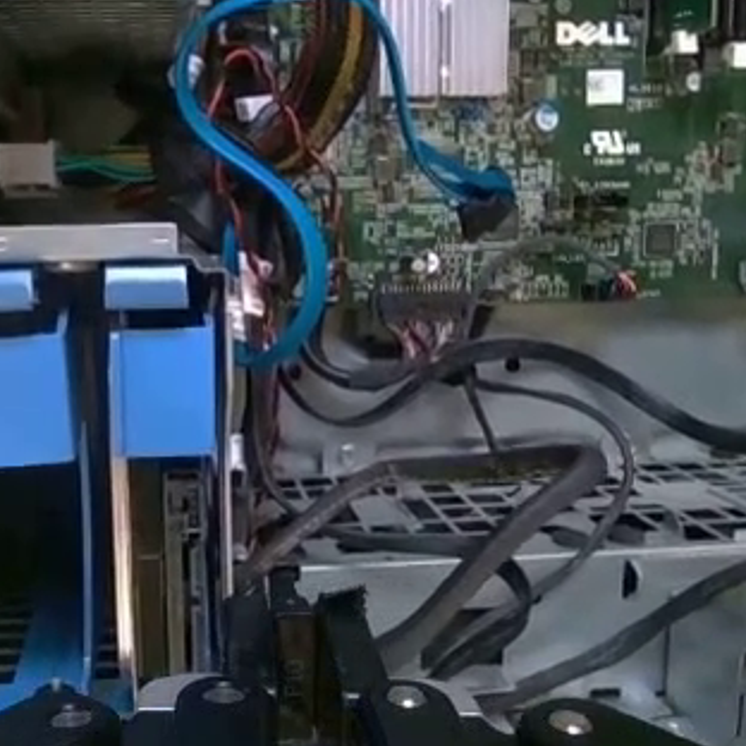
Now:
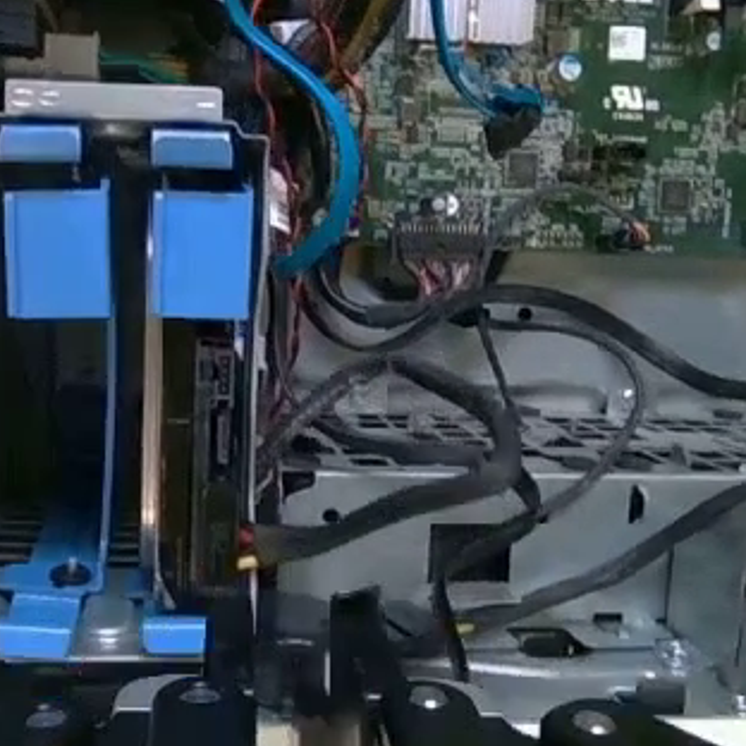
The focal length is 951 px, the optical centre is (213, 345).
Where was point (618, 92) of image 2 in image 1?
[597, 137]
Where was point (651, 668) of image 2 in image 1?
out of view
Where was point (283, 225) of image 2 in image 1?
[257, 310]
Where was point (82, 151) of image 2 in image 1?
[36, 293]
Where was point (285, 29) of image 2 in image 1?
[250, 106]
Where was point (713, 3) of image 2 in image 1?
[691, 46]
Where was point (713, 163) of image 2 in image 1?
[698, 204]
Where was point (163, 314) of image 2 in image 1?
[127, 454]
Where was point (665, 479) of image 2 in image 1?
[658, 553]
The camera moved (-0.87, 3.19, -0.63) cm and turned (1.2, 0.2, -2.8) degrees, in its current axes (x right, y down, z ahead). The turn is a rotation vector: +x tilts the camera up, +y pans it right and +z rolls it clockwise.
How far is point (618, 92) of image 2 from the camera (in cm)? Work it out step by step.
In image 1: (597, 137)
Lens distortion: small
With the camera's turn undone = (597, 137) rotated by (-1.2, -0.2, 2.8) degrees = (601, 177)
Disparity in y = 177 - 92 = 85 px
Pixels from centre = 177 - 345 = -168 px
Depth = (focal length * move down - pixels from centre * move ahead) / disparity = (951 * 3.19 - (-168) * (-0.63)) / 85 = (3033.69 - 105.84) / 85 = 2927.85 / 85 = 34.4 cm
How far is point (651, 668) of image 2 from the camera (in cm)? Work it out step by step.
In image 1: out of view, so can't triangulate
Depth by eye: about 24.7 cm
